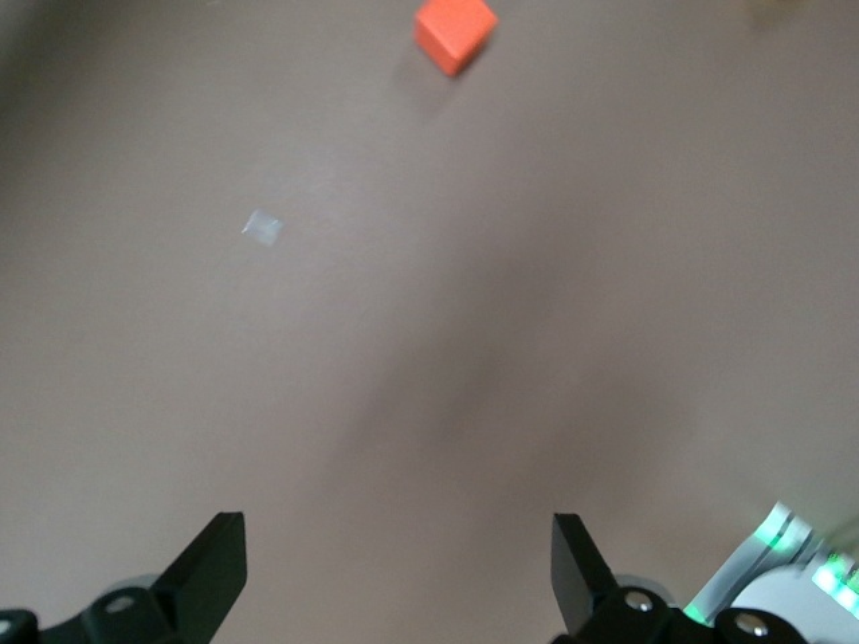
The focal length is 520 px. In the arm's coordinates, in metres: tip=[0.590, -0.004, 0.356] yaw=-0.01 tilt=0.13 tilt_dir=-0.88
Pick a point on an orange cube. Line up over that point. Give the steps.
Orange cube: at (451, 27)
Where the gripper would land: (392, 323)
Offset right in the picture ≈ 0.056 m
Offset up in the picture ≈ 0.257 m
Picture right, in the arm's axes = (cos(yaw), sin(yaw)) = (cos(-0.01), sin(-0.01)) = (1.000, -0.010)
Picture up, in the arm's axes = (-sin(yaw), cos(yaw)) = (0.010, 1.000)
Move = offset right × picture right + offset up × picture up = 0.056 × (1.000, -0.010) + 0.257 × (0.010, 1.000) = (0.059, 0.256) m
Goal = tip + move = (0.590, -0.004) + (0.059, 0.256) = (0.649, 0.252) m
Distance to move = √(0.059² + 0.256²) = 0.263 m
Lined up already (within 0.02 m)? 0.263 ≥ 0.02, so no
